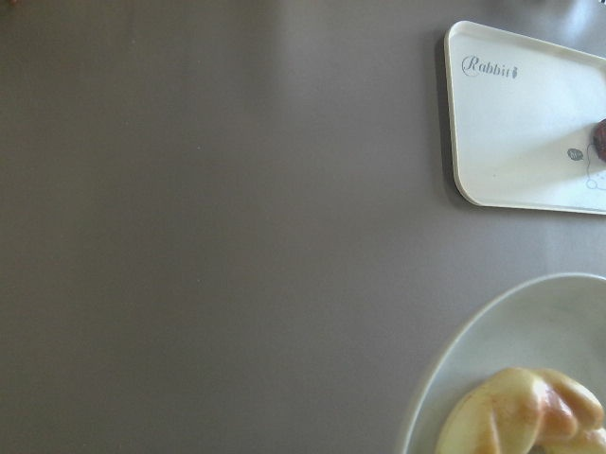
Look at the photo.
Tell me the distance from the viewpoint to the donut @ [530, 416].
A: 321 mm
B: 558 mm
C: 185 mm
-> C
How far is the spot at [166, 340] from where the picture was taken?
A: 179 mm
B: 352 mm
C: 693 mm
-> B
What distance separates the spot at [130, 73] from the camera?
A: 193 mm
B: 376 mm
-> B
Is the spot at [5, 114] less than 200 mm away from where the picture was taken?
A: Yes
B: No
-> B
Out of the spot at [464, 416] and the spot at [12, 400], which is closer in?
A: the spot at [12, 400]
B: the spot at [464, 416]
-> B
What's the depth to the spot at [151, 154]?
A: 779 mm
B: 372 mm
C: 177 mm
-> B
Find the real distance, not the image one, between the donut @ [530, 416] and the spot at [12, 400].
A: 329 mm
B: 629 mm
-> A
